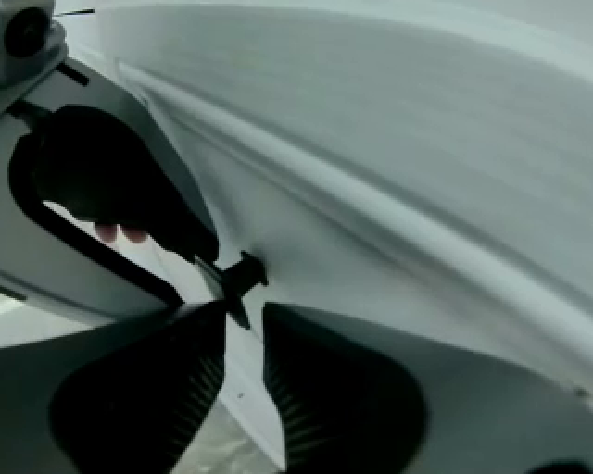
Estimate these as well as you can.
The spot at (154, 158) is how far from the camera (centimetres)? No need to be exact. 11 centimeters
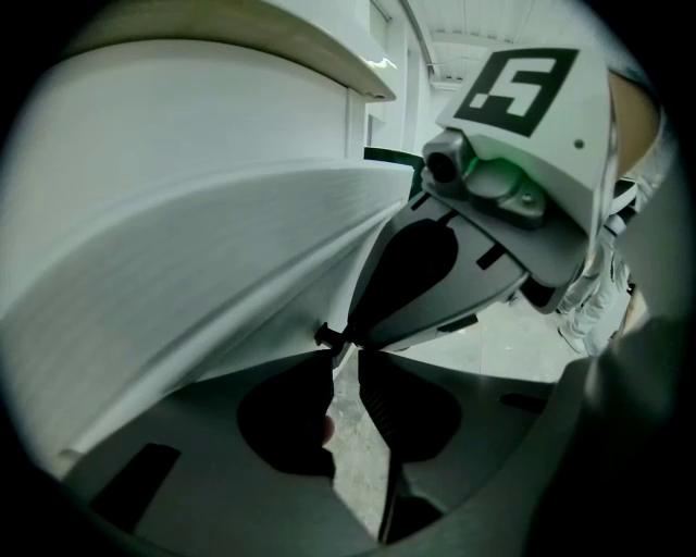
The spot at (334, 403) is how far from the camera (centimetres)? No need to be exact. 49 centimeters
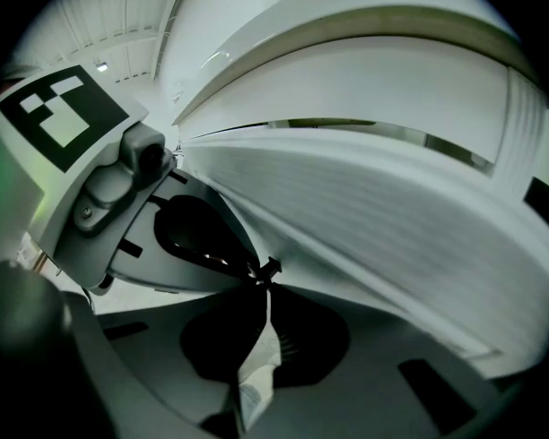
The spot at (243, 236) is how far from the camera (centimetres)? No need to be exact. 13 centimeters
